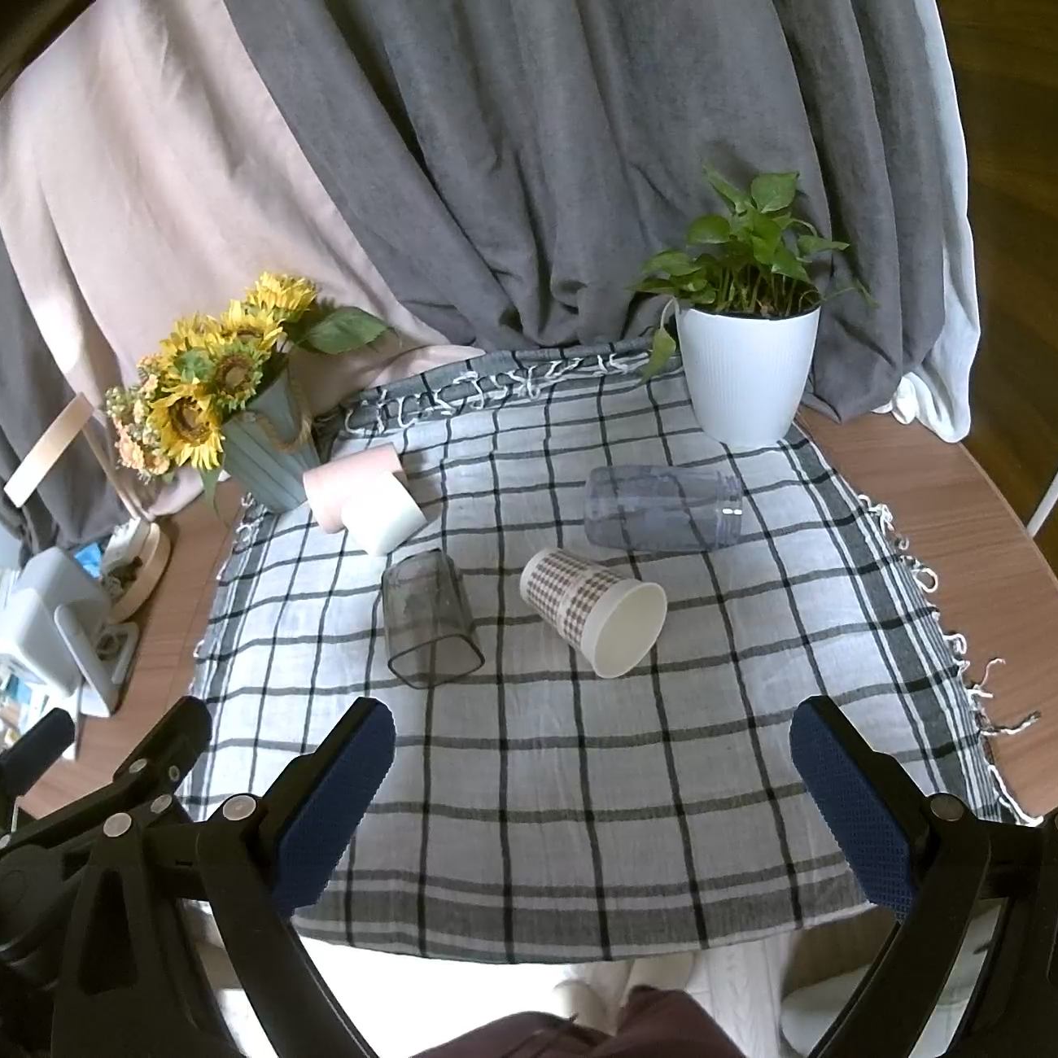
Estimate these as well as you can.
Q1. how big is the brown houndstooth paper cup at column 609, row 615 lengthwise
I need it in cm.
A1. 10.5

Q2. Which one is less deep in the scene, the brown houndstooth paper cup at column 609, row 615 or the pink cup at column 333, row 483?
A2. brown houndstooth paper cup

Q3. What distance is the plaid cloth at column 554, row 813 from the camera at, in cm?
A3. 29.8

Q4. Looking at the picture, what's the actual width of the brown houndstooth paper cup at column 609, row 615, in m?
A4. 0.057

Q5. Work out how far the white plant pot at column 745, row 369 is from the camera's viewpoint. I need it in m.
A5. 0.407

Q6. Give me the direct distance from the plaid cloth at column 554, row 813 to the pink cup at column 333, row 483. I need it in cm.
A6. 37.5

